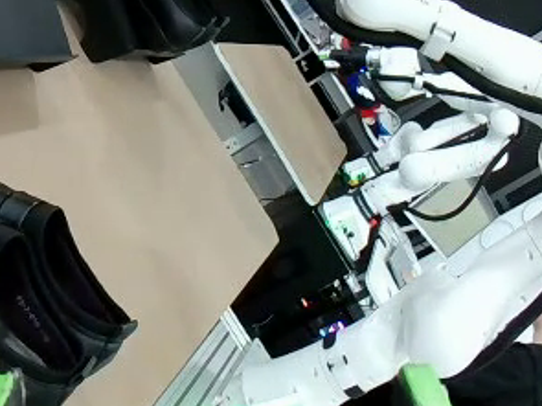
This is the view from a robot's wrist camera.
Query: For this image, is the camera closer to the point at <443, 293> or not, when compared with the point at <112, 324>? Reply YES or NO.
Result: NO.
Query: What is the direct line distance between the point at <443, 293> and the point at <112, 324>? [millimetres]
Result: Roughly 594 millimeters.
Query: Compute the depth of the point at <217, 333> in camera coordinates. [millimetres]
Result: Roughly 1120 millimeters.
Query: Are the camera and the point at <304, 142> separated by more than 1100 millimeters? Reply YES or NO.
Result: YES.
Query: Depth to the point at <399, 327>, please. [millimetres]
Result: Roughly 989 millimeters.
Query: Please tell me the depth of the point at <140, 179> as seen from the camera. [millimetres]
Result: Roughly 859 millimeters.
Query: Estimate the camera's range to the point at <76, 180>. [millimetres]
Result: Roughly 720 millimeters.
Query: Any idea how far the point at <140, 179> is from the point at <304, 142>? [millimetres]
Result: Roughly 1524 millimeters.
